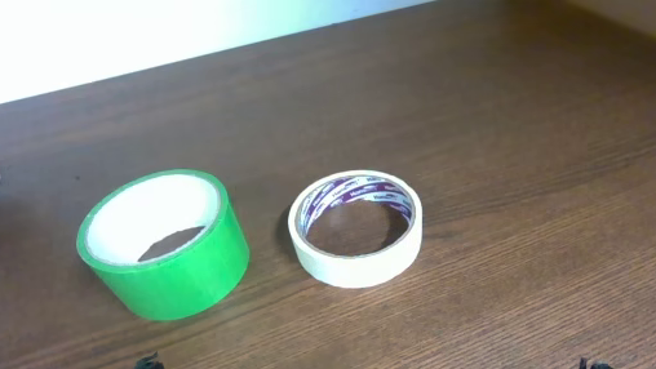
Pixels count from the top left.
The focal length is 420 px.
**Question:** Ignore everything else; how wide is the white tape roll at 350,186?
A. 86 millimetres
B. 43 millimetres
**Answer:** A

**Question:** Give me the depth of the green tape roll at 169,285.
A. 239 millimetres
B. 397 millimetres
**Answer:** A

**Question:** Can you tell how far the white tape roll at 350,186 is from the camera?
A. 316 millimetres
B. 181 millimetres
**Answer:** A

